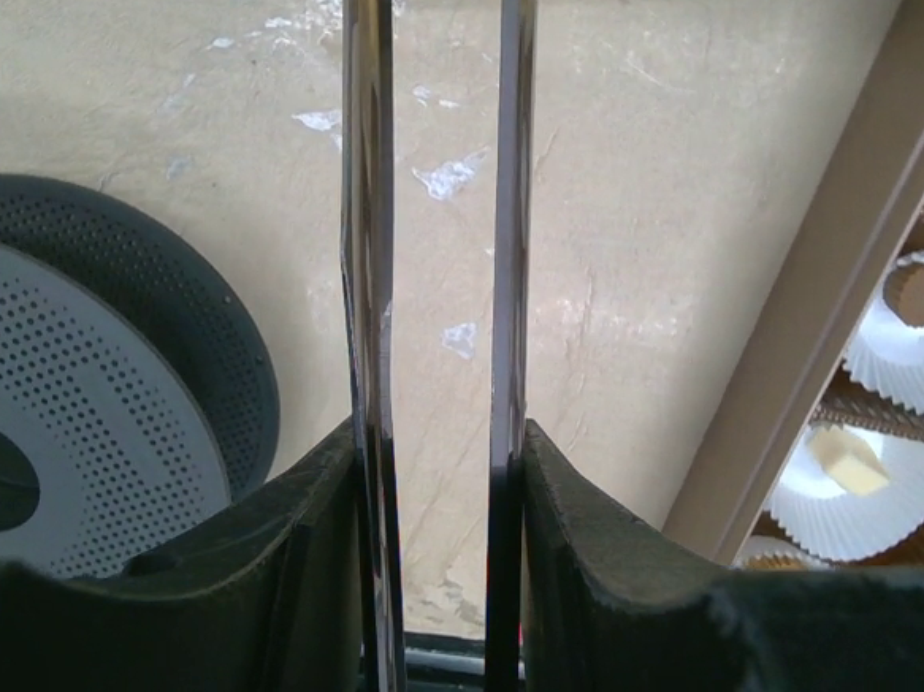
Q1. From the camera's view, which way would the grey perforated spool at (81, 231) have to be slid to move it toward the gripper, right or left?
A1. right

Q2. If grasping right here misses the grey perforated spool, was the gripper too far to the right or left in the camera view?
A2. right

